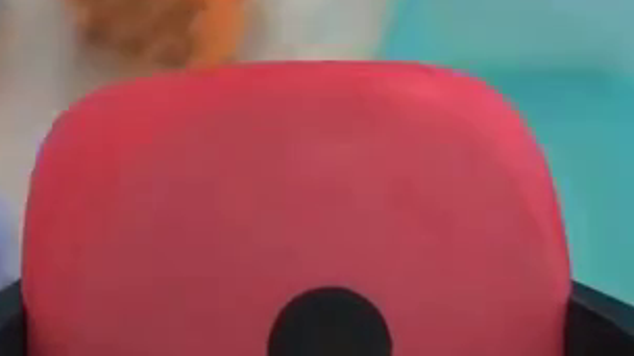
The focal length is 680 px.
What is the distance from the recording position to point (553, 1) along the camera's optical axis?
33.3 cm

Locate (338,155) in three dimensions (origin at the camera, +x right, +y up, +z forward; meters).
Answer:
(0.003, 0.003, 0.090)

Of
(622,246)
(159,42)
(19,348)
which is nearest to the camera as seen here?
(19,348)

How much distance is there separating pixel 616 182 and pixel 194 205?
1.061ft

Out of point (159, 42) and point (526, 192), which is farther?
point (159, 42)

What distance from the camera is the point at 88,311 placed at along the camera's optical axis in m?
0.084

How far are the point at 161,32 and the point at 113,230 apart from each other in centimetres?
21.9

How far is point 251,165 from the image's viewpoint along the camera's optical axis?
8.8 centimetres

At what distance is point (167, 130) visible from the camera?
0.088 metres

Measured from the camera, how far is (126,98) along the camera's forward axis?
0.091 metres

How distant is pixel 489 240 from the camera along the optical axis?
0.306ft

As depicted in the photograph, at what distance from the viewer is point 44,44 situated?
32.1 centimetres

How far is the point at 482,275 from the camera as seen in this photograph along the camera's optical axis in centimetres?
9.3

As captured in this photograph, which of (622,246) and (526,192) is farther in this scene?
(622,246)

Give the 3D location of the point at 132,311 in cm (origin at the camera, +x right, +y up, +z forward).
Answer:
(-2.4, -1.7, 8.4)

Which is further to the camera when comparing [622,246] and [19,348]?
[622,246]

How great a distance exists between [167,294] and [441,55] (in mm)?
294

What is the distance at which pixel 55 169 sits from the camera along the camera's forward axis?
0.088 metres

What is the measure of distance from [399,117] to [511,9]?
26.6 cm

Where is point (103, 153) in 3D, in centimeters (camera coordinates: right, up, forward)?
(-2.8, 0.3, 8.7)

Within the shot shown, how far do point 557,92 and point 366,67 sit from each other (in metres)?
0.311

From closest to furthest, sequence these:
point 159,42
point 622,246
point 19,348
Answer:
point 19,348 < point 159,42 < point 622,246
